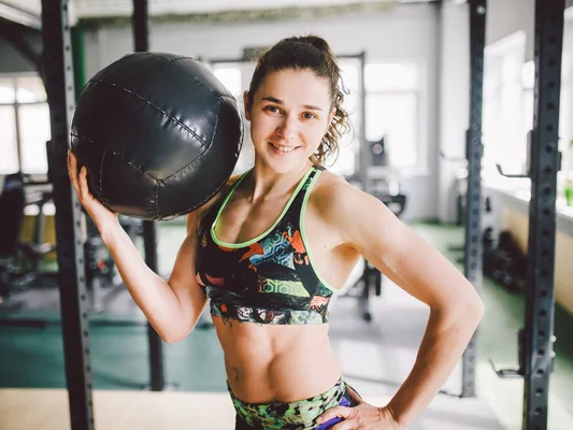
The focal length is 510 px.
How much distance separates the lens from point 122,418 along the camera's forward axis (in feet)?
7.85

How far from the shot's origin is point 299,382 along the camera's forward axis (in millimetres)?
1088

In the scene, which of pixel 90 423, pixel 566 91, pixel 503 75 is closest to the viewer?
pixel 90 423

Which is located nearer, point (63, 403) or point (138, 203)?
point (138, 203)

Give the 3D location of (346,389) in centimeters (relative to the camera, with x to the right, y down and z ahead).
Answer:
(14, 40, 118)

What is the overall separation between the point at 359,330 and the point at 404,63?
6219mm

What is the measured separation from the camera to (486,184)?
21.9ft

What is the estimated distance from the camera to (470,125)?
260 cm

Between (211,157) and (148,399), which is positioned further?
(148,399)

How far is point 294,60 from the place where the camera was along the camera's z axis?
1011mm

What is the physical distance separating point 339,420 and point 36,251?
4554 millimetres

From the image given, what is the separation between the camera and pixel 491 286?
5.03 meters

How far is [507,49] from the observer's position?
740 cm

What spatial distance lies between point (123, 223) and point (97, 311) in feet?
3.04

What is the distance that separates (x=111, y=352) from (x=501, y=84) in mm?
6939

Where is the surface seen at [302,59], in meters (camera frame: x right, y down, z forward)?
(0.03, -0.31, 1.01)

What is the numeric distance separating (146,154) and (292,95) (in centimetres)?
31

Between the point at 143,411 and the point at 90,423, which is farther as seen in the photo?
the point at 143,411

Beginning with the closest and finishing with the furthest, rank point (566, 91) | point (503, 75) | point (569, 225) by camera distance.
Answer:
point (569, 225), point (566, 91), point (503, 75)

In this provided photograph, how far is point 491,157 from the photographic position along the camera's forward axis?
26.0 ft

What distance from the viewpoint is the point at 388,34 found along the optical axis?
8713 mm

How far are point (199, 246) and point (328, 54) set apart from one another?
0.50 meters

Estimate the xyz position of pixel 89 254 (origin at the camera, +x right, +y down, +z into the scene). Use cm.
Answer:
(-180, 36, 461)
